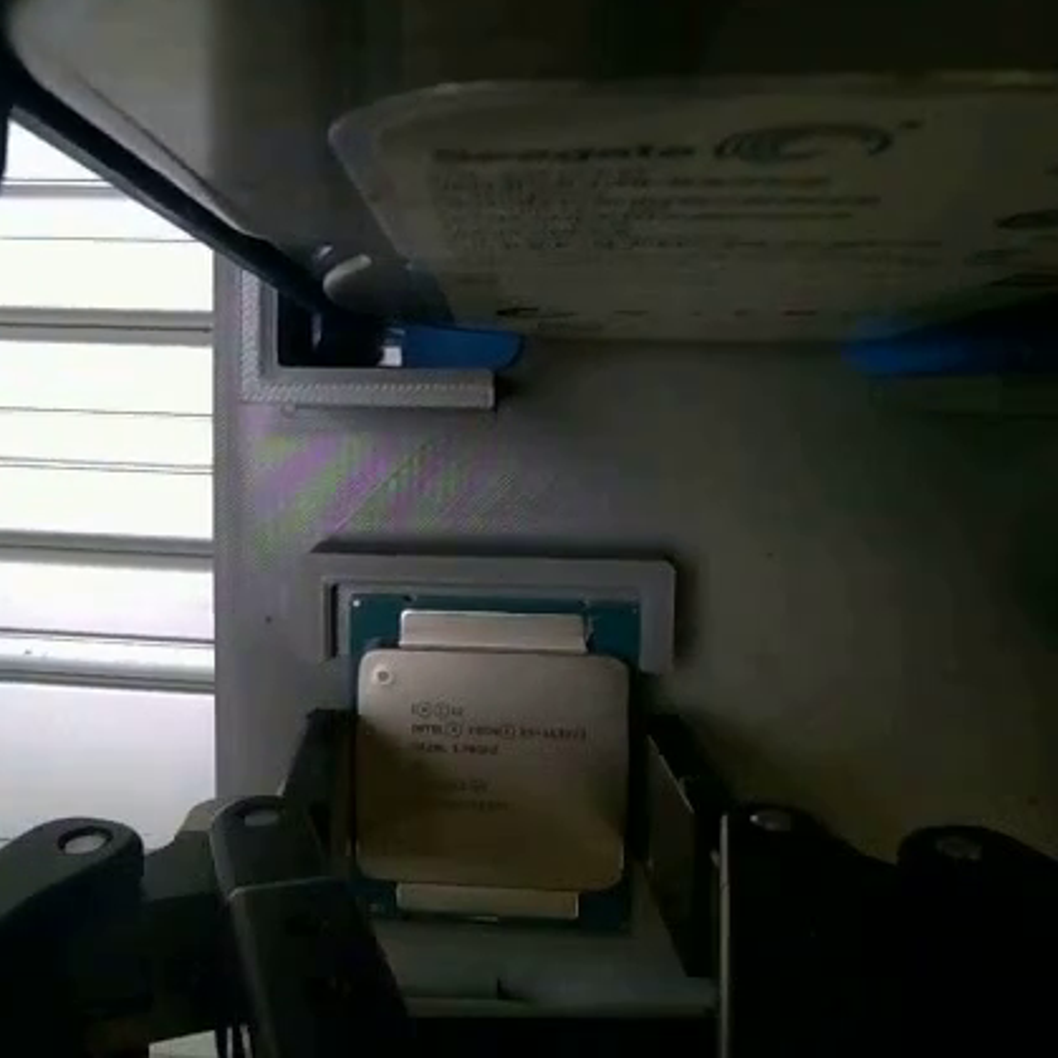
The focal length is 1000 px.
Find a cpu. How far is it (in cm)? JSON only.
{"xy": [493, 766], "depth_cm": 14.7}
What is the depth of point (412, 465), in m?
0.164
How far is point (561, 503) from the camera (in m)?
0.162
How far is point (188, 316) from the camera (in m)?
0.170
